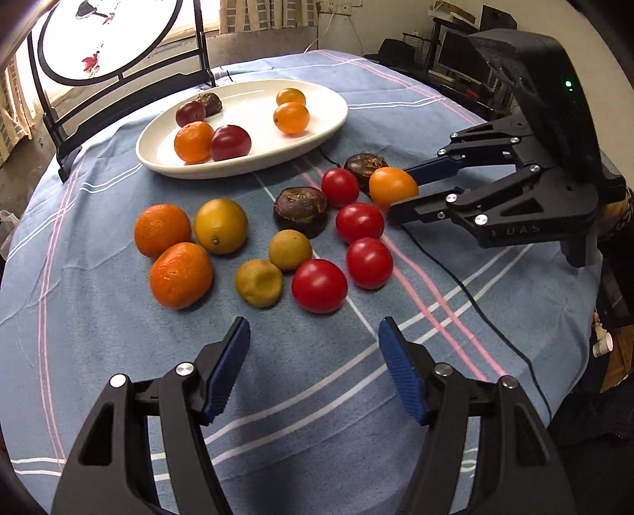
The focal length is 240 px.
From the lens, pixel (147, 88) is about 30 cm away.
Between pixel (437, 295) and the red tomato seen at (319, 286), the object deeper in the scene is pixel (437, 295).
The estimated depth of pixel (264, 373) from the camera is 12 cm.
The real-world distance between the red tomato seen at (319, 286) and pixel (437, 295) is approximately 8 cm.
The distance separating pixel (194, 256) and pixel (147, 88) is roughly 45 cm.
